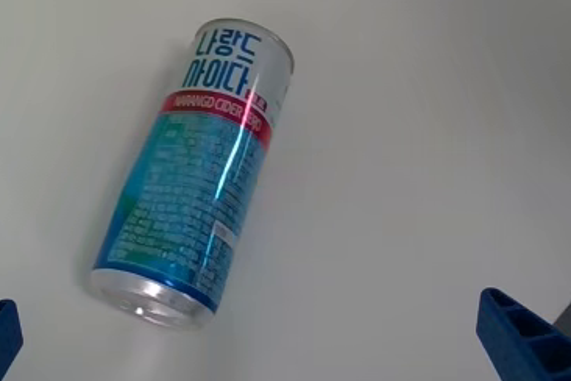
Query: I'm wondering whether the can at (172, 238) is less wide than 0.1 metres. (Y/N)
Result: Y
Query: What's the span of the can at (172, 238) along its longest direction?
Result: 138 millimetres
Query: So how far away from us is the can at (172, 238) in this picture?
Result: 233 millimetres
